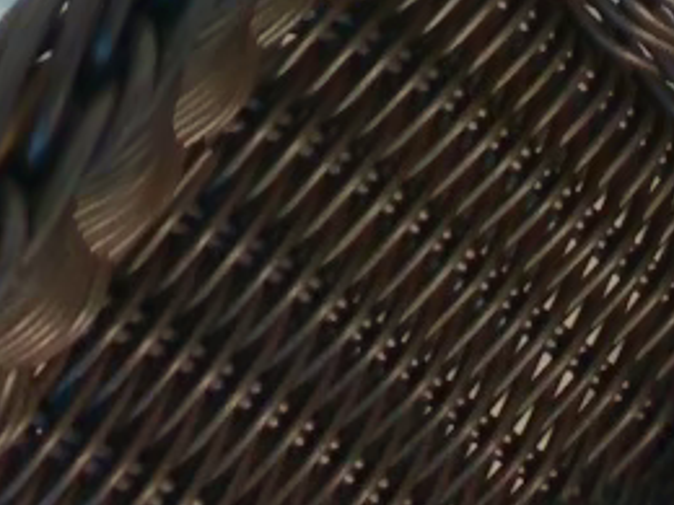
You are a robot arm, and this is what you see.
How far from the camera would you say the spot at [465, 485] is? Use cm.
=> Around 28.3 centimetres.
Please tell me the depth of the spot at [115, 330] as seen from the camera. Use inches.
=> Around 10.1 inches.
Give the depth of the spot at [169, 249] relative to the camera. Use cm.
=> Around 26.1 centimetres.
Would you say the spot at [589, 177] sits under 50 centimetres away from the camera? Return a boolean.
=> True
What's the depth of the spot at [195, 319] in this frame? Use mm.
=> Around 263 millimetres.
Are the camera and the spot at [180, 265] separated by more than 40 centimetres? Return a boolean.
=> False
